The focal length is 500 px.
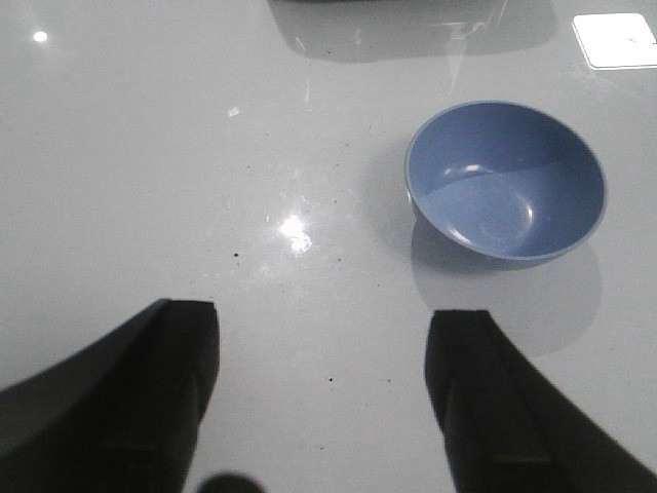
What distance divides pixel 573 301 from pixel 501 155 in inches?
4.83

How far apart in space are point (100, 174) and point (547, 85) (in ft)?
1.322

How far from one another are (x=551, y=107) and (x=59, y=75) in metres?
0.460

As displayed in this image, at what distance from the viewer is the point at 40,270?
37.9 centimetres

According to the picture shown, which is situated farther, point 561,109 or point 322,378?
point 561,109

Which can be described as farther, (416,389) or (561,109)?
(561,109)

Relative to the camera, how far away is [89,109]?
463mm

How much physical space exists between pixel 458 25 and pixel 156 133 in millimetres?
314

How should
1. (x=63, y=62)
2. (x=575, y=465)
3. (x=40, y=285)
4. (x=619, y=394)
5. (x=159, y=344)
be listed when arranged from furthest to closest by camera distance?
(x=63, y=62) → (x=40, y=285) → (x=619, y=394) → (x=159, y=344) → (x=575, y=465)

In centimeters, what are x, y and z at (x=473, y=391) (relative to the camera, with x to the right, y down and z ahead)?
(2.4, 2.9, 8.6)

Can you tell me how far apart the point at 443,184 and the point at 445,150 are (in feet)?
0.089

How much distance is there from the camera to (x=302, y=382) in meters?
0.331

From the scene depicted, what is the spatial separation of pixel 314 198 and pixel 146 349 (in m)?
0.314

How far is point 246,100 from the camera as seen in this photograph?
0.464 m

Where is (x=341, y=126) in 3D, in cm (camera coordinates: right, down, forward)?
(1.1, -8.6, 44.5)

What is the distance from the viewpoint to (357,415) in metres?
0.320

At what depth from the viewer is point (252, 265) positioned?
1.233 feet

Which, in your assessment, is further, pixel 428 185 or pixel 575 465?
pixel 428 185

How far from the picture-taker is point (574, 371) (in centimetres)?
33.2

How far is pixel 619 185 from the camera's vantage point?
1.335 feet

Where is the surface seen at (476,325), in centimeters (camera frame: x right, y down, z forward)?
(3.0, 2.1, 10.4)

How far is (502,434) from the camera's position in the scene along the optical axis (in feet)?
0.253

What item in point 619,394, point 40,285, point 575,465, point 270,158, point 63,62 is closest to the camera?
point 575,465
